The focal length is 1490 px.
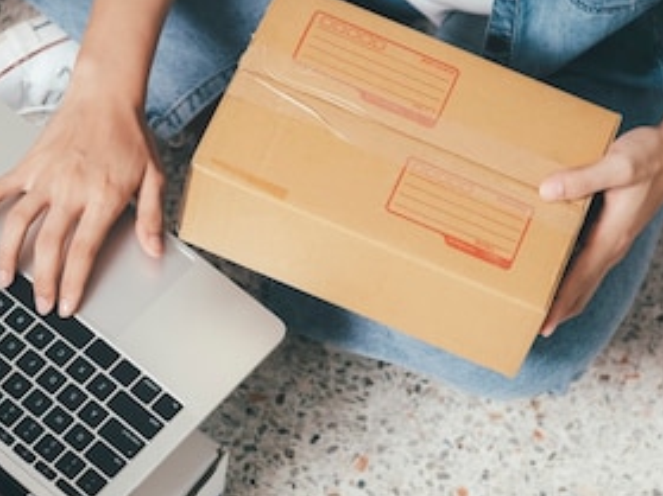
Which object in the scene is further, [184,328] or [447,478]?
[447,478]

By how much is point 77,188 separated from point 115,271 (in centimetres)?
6

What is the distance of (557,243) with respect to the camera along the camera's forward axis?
2.84 ft

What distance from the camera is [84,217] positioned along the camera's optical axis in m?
0.96

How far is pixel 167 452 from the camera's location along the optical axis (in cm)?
96

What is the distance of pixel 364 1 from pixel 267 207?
376mm

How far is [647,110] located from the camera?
1.16 metres

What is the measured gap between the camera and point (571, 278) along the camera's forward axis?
3.24ft

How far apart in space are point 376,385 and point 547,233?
1.40 feet

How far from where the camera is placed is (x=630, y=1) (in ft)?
3.46

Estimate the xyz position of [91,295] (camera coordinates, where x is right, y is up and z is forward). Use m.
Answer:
(-0.16, -0.03, 0.98)

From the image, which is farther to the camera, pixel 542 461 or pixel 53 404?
pixel 542 461

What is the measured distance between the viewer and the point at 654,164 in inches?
38.6

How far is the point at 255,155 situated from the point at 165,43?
34 centimetres

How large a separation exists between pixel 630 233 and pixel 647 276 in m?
0.35

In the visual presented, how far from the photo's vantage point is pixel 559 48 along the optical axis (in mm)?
1093

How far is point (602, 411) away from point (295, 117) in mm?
515

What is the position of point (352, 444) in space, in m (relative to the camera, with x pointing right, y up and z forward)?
(0.02, -0.16, 1.24)

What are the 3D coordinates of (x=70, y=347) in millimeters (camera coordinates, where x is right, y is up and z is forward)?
(-171, -65, 975)

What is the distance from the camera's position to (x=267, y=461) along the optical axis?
1225mm

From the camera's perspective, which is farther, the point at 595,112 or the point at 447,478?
the point at 447,478
